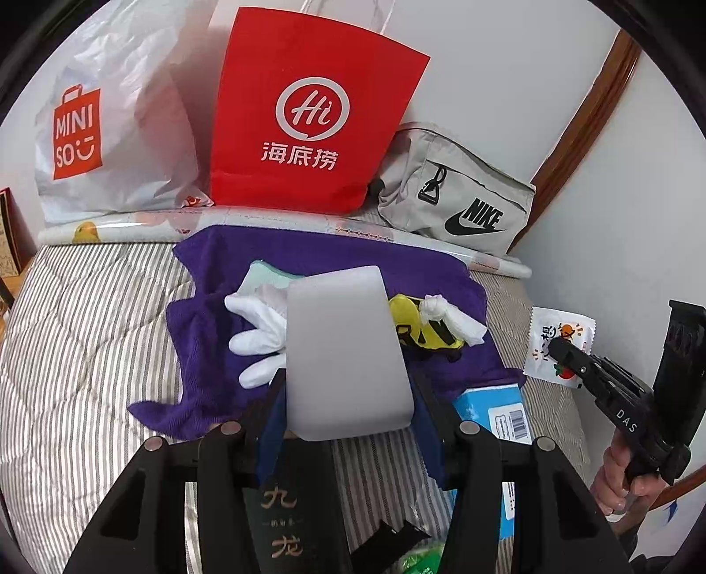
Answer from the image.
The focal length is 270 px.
camera depth of the spot at pixel (414, 160) - 35.6 centimeters.
camera range to the spot at pixel (535, 395) - 34.0 centimeters.
camera-to-spot at pixel (350, 349) distance - 11.0 centimeters.
estimated depth of the spot at pixel (203, 121) - 25.0 centimeters.
